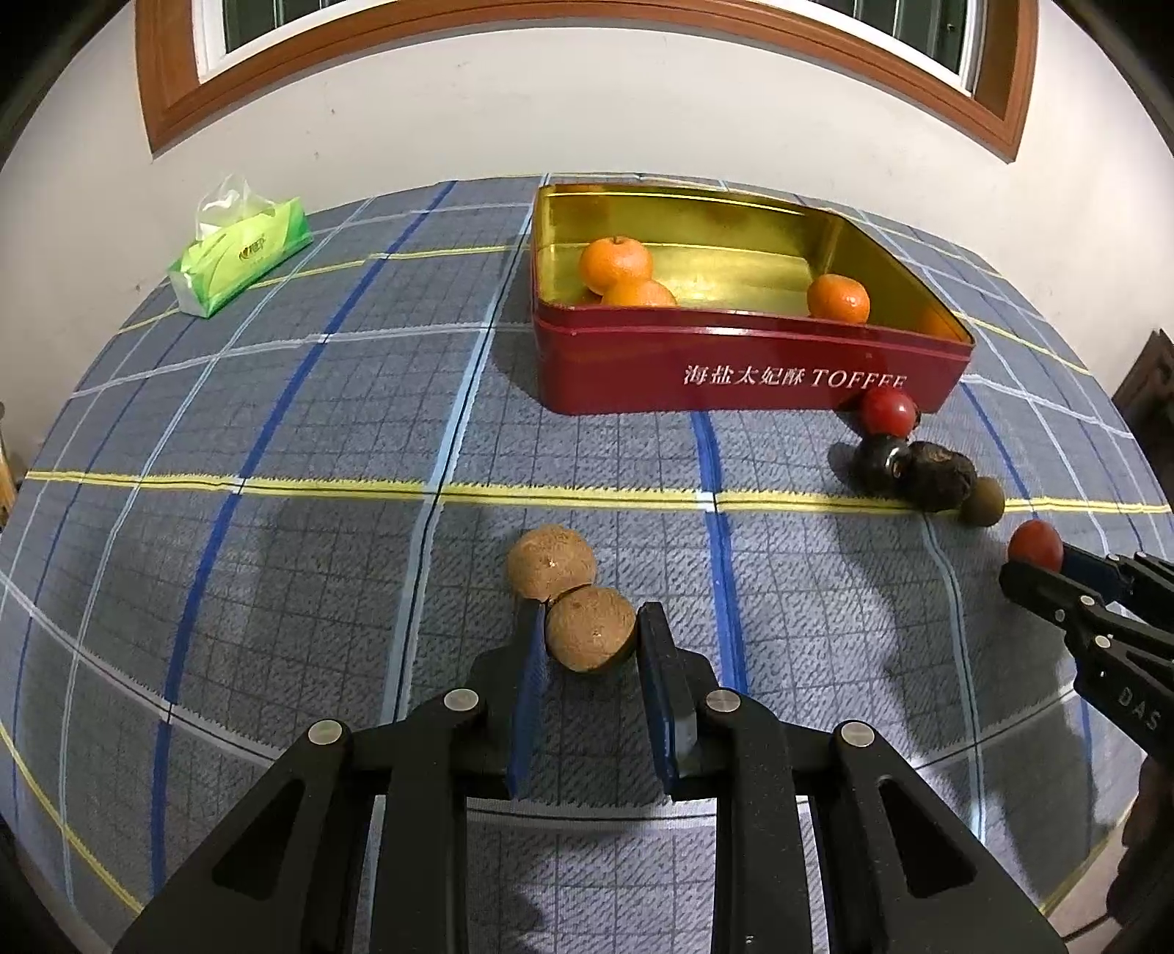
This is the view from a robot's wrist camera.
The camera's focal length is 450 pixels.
Question: Compared to 0.44 inches, is the brown round fruit located at (552, 561) wider? Return JSON.
Answer: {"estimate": true}

Question: Which of the green tissue pack located at (246, 233) and the brown round fruit located at (552, 561) is at the front, depth-wise? Return JSON.
Answer: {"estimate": "brown round fruit"}

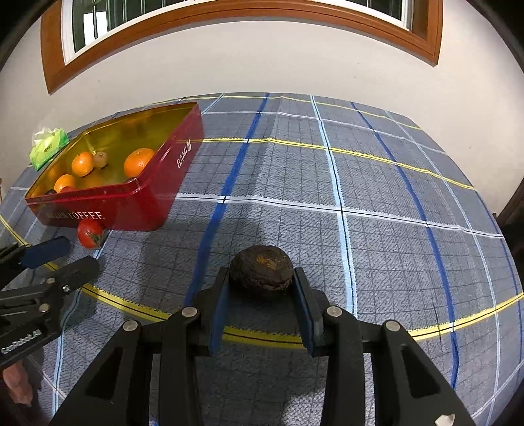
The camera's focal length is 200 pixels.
Question: Compared to 2.1 inches, is the dark wrinkled fruit located at (261, 271) wider? Return JSON.
Answer: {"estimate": false}

Question: Which of the dark wrinkled fruit located at (261, 271) and the tomato located at (90, 231) is at the front, depth-wise? Return JSON.
Answer: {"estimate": "dark wrinkled fruit"}

